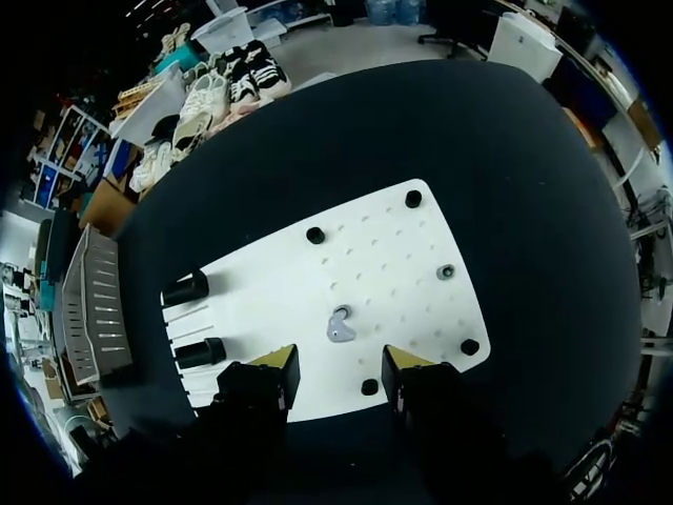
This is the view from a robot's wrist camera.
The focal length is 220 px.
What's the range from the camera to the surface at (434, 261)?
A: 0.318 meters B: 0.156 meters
B

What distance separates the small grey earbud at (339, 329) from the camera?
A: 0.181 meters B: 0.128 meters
B

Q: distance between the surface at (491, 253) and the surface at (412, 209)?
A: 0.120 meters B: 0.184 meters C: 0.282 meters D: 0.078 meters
D

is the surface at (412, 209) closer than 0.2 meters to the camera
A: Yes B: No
A

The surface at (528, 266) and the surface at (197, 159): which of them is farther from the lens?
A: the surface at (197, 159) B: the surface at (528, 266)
A

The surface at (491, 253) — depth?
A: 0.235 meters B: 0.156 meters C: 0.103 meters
B

